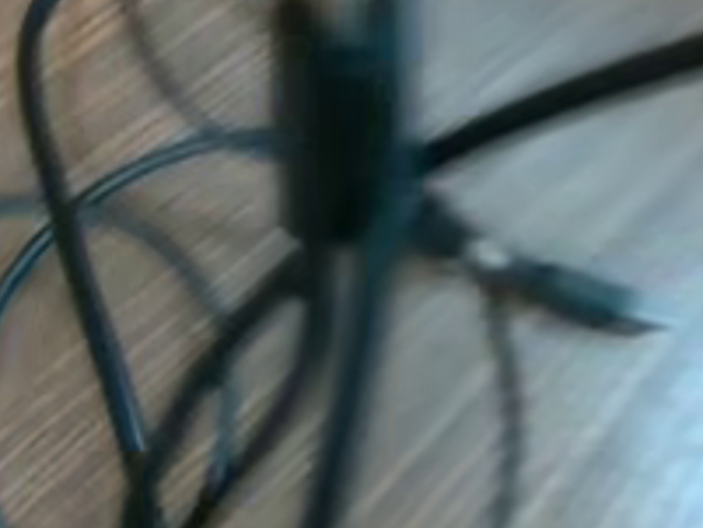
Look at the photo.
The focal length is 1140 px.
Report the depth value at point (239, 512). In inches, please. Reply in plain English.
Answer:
From the lens, point (239, 512) is about 10.1 in away.
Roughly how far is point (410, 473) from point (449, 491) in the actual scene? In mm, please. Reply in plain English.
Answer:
Point (410, 473) and point (449, 491) sit about 11 mm from each other.
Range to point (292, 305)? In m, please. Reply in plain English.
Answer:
Point (292, 305) appears at a camera distance of 0.268 m.
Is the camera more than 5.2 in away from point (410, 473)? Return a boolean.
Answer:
True
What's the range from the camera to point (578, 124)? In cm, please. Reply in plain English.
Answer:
Seen from the camera, point (578, 124) lies at a depth of 30.5 cm.
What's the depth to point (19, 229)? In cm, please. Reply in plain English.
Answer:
Point (19, 229) appears at a camera distance of 25.0 cm.
